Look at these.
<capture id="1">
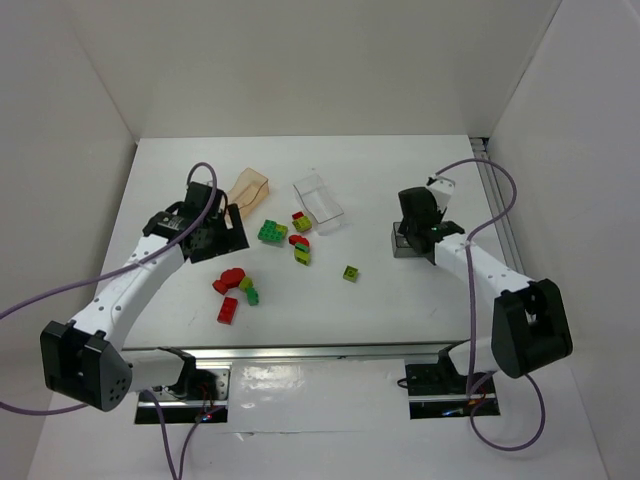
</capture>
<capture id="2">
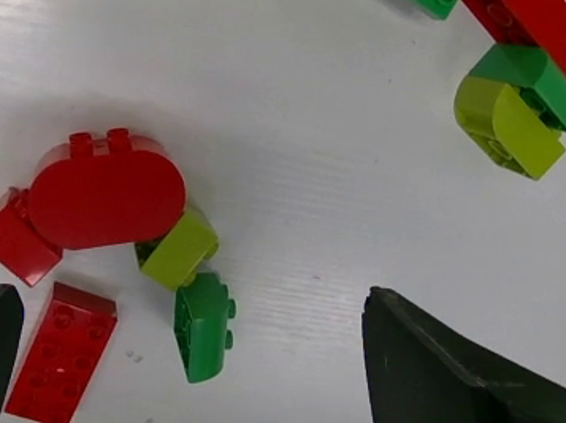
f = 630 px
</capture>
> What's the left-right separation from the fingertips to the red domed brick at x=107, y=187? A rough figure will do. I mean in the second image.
33 millimeters left
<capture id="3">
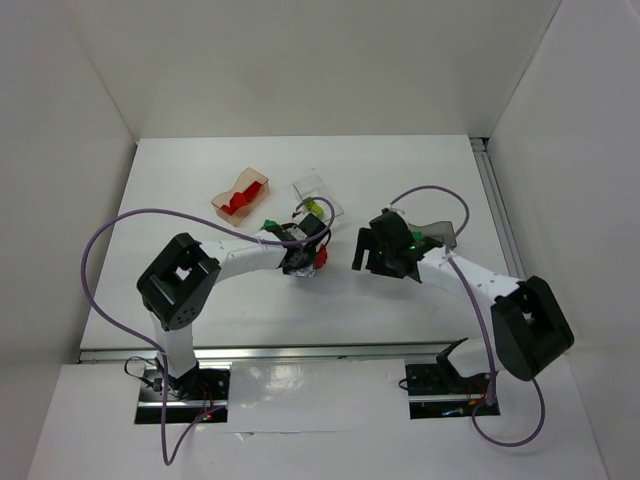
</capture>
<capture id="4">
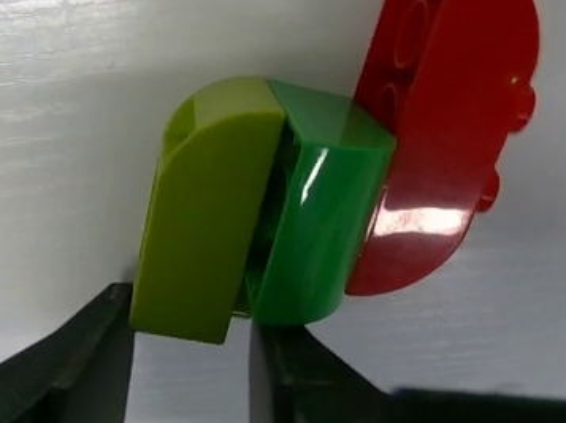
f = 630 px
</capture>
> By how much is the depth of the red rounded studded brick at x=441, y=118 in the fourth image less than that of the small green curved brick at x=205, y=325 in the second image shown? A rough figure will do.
160 millimeters
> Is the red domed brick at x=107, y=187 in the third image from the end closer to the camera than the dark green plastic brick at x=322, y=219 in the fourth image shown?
no
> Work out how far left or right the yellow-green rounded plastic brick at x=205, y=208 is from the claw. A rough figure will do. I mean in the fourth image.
7 millimeters right
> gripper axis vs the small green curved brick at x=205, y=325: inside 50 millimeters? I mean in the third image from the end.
no
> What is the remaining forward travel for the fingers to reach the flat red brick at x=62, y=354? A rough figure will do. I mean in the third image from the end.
54 millimeters
